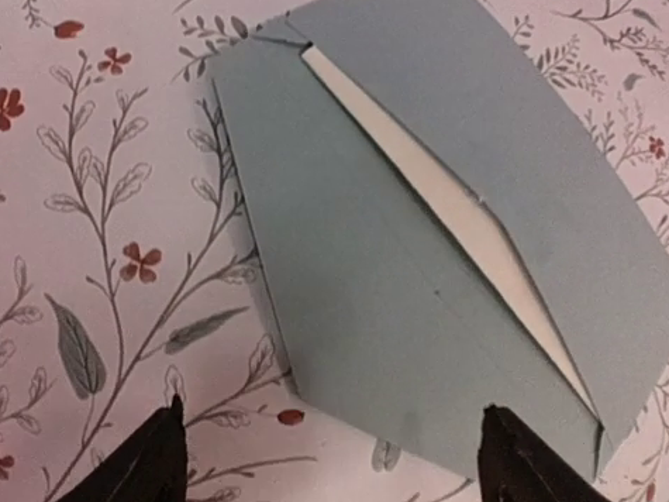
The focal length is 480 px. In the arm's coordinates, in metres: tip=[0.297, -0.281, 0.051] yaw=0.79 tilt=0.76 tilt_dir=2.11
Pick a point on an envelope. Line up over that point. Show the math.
Envelope: pixel (462, 260)
Spot straight below the gripper: (294, 398)
Offset right in the image ≈ 0.060 m
Offset up in the image ≈ 0.047 m
Image right, in the arm's axes = (cos(yaw), sin(yaw)) = (cos(0.79), sin(0.79)) = (0.704, 0.710)
Image up, in the arm's axes = (-sin(yaw), cos(yaw)) = (-0.710, 0.704)
Move = offset right × image right + offset up × image up = 0.060 × (0.704, 0.710) + 0.047 × (-0.710, 0.704) = (0.009, 0.076) m
New position = tip + move = (0.297, -0.281) + (0.009, 0.076) = (0.306, -0.205) m
Length of the move = √(0.009² + 0.076²) = 0.077 m
Lined up before the move (within 0.02 m)? 0.077 ≥ 0.02, so no
